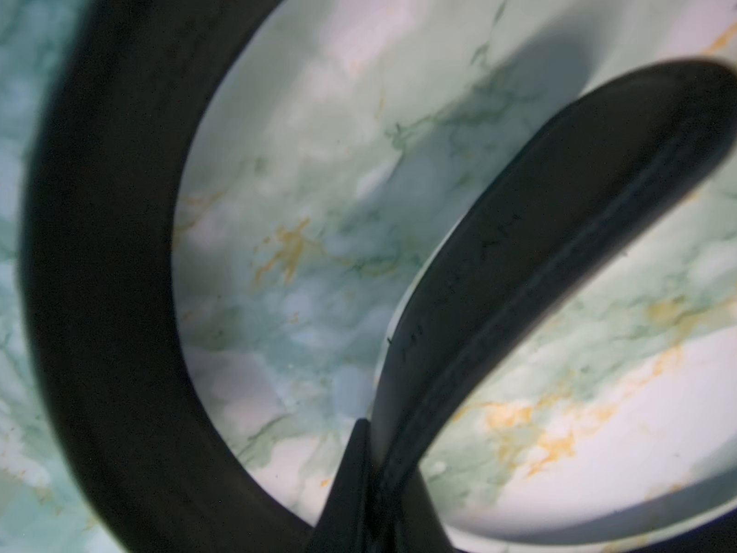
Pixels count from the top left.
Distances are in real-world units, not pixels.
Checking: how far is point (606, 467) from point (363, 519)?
9.2 cm.

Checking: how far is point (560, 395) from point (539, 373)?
1.1 cm.

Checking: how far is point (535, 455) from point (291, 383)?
8.4 cm.

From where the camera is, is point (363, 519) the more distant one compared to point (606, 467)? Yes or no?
No.

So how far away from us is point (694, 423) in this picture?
9.7 cm.

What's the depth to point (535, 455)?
10.6 cm.

